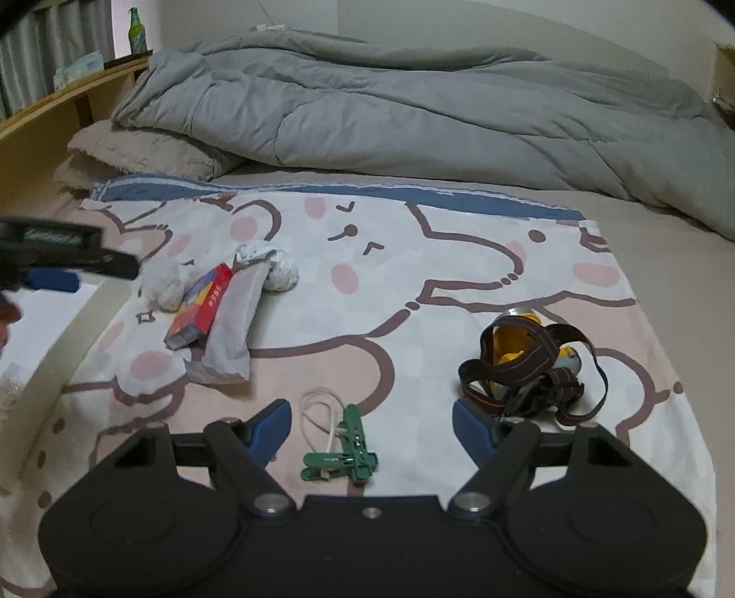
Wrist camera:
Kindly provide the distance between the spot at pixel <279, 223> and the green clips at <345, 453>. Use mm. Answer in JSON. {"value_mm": 322}
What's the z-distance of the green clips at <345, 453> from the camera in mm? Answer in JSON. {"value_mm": 217}
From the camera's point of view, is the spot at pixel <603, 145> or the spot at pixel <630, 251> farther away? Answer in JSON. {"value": "spot at pixel <603, 145>"}
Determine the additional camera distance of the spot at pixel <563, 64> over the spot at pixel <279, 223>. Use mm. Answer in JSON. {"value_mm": 202}
